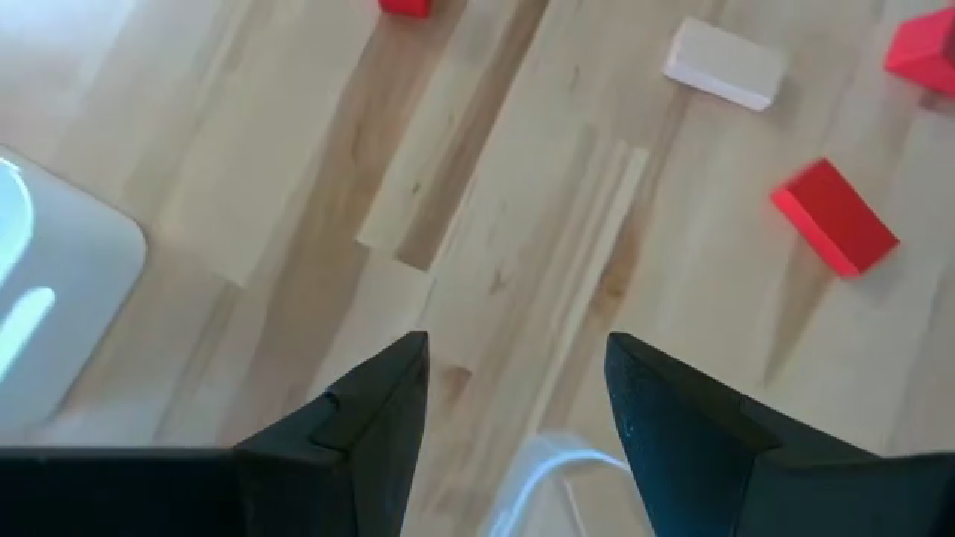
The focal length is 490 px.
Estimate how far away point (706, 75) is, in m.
0.27
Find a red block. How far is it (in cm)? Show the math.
Pixel: (833, 220)
Edge pixels: (794, 174), (873, 264)
Size in pixels = √((873 - 794)² + (264 - 174)²) = 120 px
Actual size ≈ 6.2 cm
Distance from the camera = focal length · actual size / size in pixels = 490 · 6.2 / 120 = 25.3 cm
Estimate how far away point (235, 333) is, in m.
0.26
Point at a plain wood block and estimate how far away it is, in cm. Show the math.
Pixel: (722, 66)
Edge pixels: (672, 44), (779, 87)
Size in pixels = √((779 - 672)² + (87 - 44)²) = 115 px
Actual size ≈ 6.3 cm
Distance from the camera = focal length · actual size / size in pixels = 490 · 6.3 / 115 = 26.8 cm
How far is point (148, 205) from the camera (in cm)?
26.9
